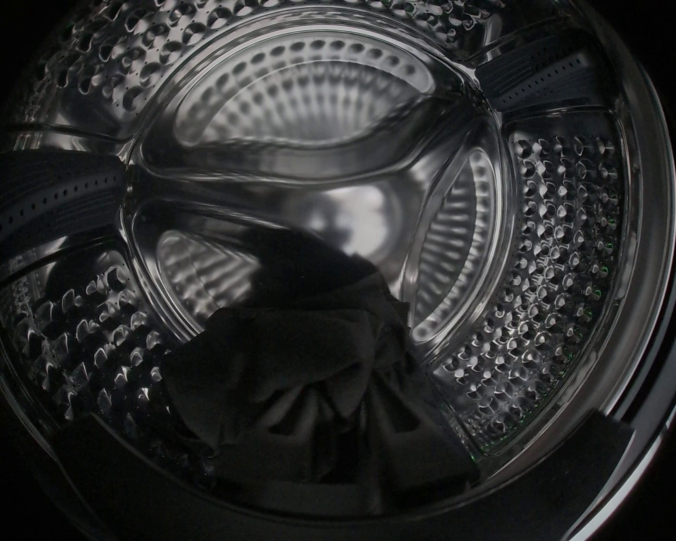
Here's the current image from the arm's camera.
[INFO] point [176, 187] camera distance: 13.3 cm.
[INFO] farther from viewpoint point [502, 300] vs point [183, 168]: Point [502, 300].
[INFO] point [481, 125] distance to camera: 15.3 cm.
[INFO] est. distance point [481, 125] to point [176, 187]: 35.4 cm.
